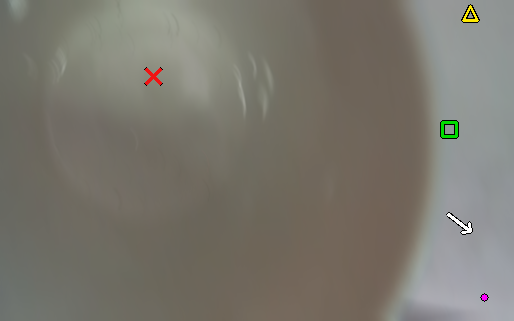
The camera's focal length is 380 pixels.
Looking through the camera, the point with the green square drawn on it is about 6 inches away.
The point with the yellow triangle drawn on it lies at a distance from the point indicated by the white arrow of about 3 inches.
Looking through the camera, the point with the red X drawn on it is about 5 inches away.
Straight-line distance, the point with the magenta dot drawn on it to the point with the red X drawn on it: 6 inches.
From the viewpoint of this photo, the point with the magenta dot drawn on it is 7 inches away.
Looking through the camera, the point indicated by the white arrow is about 7 inches away.
